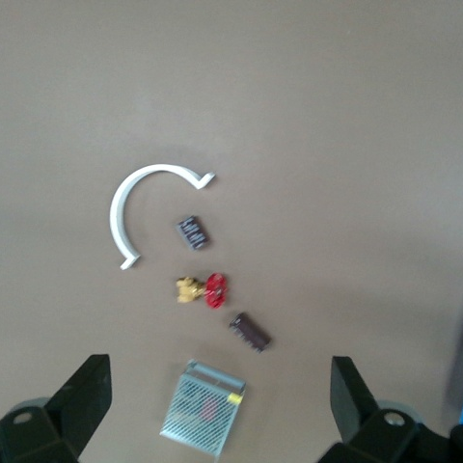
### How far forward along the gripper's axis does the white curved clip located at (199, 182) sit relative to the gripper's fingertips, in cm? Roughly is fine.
39

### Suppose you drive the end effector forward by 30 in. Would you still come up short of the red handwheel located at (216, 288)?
No

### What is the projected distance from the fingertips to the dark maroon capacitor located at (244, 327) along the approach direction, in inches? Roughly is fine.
15

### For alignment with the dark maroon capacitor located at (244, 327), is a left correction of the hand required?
No

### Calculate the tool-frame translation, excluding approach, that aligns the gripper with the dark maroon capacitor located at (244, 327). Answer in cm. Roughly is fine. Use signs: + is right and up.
(1, -11)

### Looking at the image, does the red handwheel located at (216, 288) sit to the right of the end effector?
No

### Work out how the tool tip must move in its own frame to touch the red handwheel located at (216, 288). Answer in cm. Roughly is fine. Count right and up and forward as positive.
(-3, -5, 38)

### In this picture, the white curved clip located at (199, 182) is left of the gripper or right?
left

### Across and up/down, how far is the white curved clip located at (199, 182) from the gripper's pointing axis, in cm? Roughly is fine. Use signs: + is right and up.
(-6, 11)

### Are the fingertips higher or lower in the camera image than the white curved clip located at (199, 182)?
Lower

